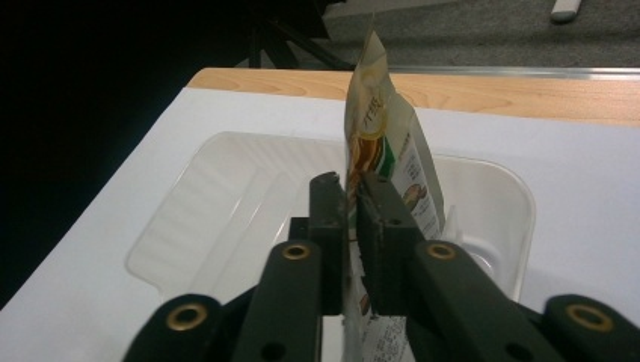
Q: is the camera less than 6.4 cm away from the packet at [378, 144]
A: no
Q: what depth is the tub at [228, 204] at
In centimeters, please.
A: approximately 28.9 cm
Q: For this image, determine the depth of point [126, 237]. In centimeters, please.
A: approximately 40.1 cm
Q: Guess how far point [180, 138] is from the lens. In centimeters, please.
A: approximately 47.1 cm
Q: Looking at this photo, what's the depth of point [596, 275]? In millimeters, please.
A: approximately 187 mm
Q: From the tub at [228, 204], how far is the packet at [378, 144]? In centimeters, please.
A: approximately 20.4 cm
